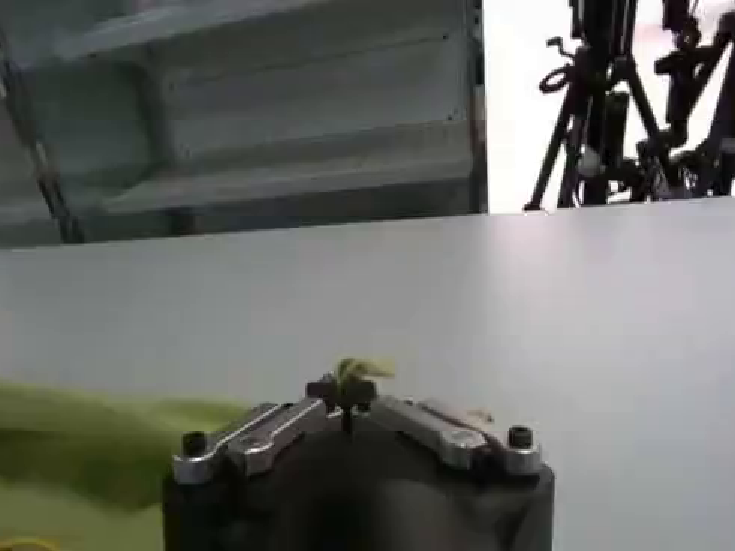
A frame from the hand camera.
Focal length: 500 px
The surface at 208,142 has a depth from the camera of 147.2 centimetres.
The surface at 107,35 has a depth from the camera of 101.9 centimetres.
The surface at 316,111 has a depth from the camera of 137.8 centimetres.
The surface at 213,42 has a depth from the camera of 134.4 centimetres.
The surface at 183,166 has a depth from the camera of 139.6 centimetres.
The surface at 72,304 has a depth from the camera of 50.1 centimetres.
